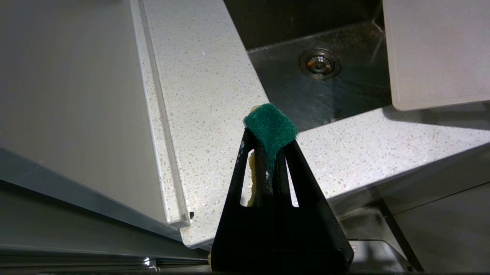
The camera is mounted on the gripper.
> Planning a pinch grasp on the drain near x=319, y=60: how wide is it?
That'd be about 11.5 cm.
> Estimate the camera's range to the drain near x=319, y=60.
Looks like 72.2 cm.
